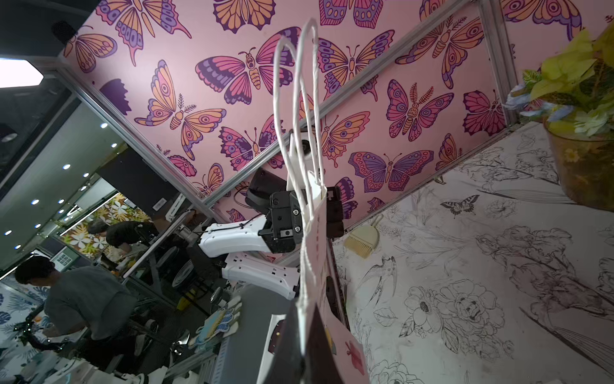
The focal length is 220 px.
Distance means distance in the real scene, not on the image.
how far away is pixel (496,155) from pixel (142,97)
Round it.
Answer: 106 cm
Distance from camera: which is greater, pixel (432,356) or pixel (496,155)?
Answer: pixel (496,155)
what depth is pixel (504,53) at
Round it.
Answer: 60 cm
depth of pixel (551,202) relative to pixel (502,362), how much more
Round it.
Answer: 11 cm
